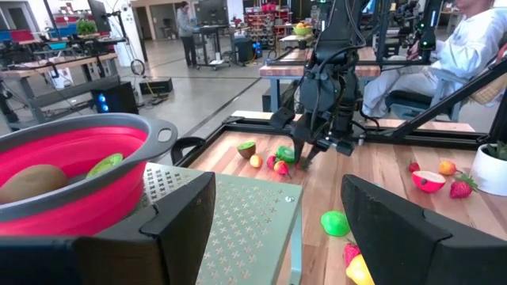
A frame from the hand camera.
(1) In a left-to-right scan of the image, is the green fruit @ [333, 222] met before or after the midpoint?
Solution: after
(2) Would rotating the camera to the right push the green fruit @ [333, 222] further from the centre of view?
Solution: no
